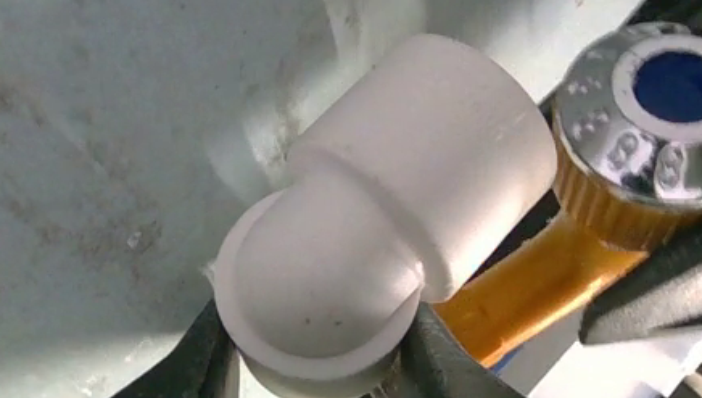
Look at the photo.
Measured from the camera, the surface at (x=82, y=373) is 12.9 centimetres away.
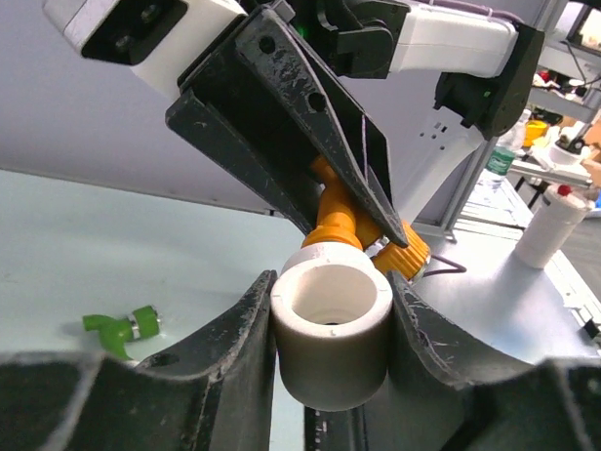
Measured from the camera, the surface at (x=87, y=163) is 84.1 centimetres away.
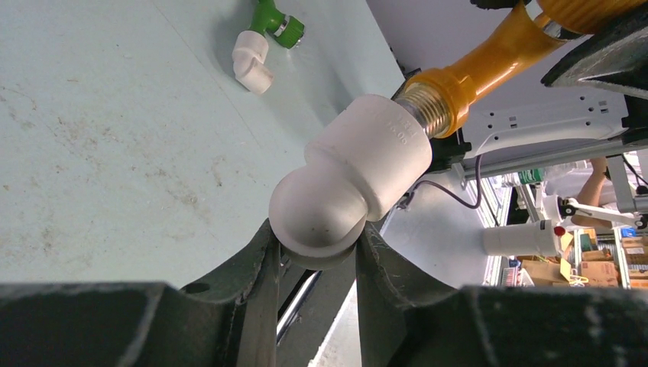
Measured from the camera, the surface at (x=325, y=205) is 10.0 centimetres away.
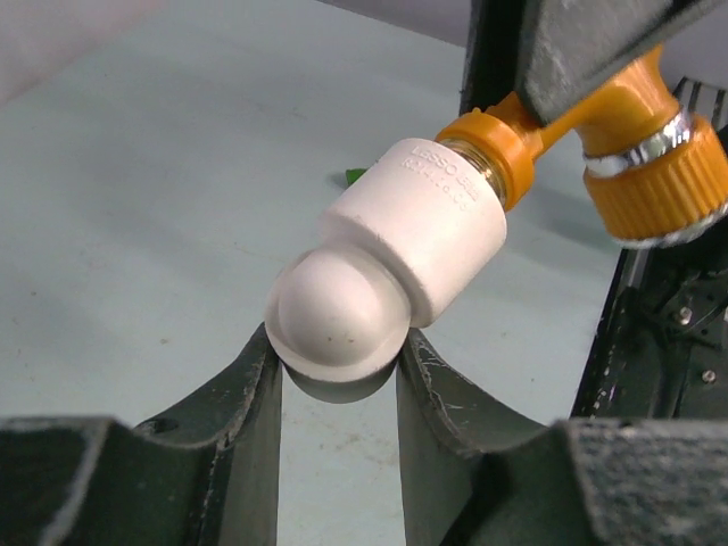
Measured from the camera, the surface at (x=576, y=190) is 53.4 centimetres away.
